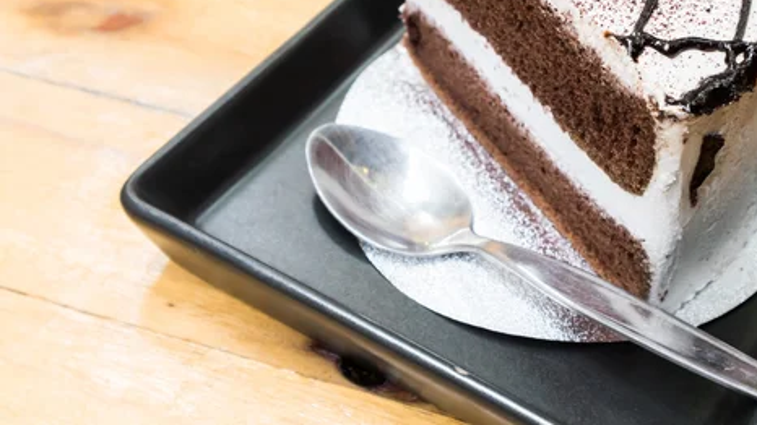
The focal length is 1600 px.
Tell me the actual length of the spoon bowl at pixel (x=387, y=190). That's around 0.045 meters.
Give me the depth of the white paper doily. I'd estimate 0.385 meters.
